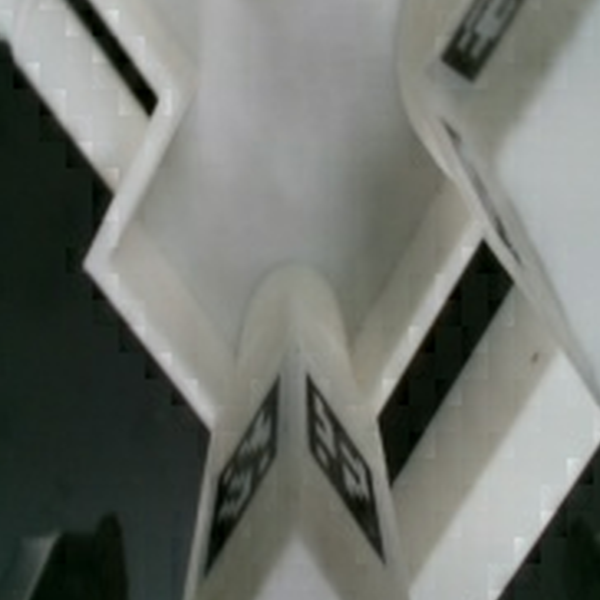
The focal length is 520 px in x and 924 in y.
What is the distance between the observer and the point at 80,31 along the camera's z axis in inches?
5.09

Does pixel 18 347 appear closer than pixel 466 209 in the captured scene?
No

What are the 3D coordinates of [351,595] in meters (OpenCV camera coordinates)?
(0.008, 0.025, 0.078)

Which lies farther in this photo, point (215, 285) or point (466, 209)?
point (215, 285)

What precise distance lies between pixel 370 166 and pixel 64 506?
0.387ft

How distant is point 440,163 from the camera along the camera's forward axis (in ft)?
0.47

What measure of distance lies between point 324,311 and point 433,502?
4.5 cm

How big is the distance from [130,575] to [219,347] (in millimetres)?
62

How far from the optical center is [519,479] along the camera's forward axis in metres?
0.14

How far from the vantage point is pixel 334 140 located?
0.493 ft

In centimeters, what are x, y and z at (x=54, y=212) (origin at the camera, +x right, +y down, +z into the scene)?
(-7.2, -1.5, 15.5)

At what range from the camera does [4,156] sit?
15.2 cm

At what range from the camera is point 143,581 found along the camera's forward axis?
0.18m

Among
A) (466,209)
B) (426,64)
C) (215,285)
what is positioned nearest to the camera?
(426,64)

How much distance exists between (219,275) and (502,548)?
3.64 inches

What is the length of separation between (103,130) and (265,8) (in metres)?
0.05

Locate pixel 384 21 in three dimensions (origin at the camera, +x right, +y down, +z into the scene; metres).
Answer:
(0.023, -0.044, 0.144)

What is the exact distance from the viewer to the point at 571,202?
6.3 cm

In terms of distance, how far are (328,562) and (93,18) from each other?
0.11m

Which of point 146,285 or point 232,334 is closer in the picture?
point 146,285

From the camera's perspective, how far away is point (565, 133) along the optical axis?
6.2 cm

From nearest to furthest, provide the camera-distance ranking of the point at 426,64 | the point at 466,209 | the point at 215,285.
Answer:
the point at 426,64, the point at 466,209, the point at 215,285

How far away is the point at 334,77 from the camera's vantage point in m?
0.15
